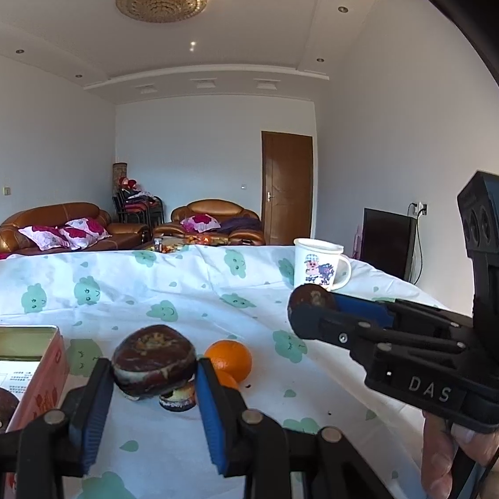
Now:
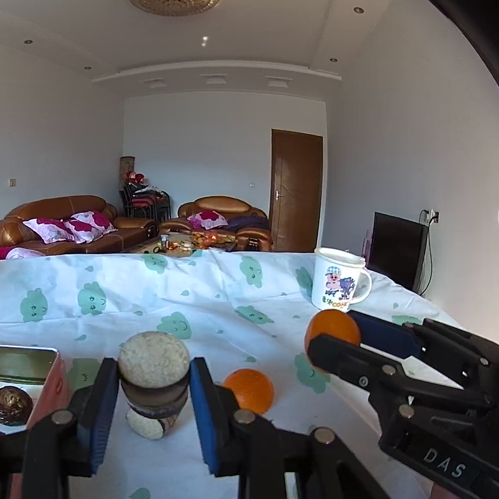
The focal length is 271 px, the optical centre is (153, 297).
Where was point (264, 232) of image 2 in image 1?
[257, 233]
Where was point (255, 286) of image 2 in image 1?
[239, 276]
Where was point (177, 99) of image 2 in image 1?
[168, 105]
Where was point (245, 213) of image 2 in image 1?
[237, 215]
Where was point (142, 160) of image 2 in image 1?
[135, 165]
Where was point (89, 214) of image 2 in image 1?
[84, 221]
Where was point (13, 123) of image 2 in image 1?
[7, 132]
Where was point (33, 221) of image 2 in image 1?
[29, 228]
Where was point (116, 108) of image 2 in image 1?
[108, 115]
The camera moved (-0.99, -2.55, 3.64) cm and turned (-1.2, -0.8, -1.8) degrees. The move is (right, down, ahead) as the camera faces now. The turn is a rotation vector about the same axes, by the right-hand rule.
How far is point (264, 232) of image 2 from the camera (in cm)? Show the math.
In image 1: (257, 233)
Lens distortion: too large to triangulate
Estimated depth ≈ 336.5 cm
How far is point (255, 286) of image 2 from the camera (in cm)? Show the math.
In image 1: (239, 276)
Lens distortion: small
Corrected for the turn = (239, 276) rotated by (1.2, 0.8, 1.8) degrees = (244, 273)
Shift in y = 273 − 286 = -13 px
Pixels from centre = 273 − 297 = -24 px
Depth = (focal length × move down − pixels from centre × move ahead) / shift = (271 × (-2.55) − (-24) × 3.64) / (-13) = (-691.05 − (-87.36)) / (-13) = -603.69 / (-13) = 46.4 cm
